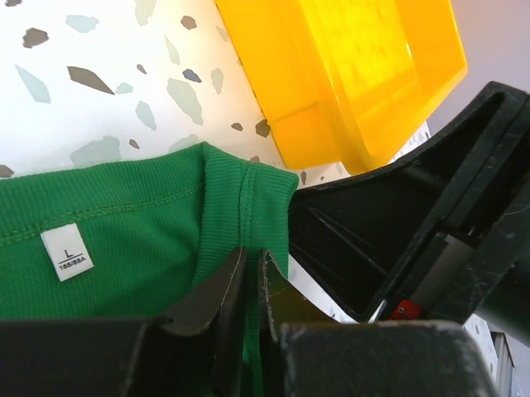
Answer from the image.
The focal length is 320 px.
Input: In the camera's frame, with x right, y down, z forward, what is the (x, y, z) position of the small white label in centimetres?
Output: (-7.3, 1.4, 11.3)
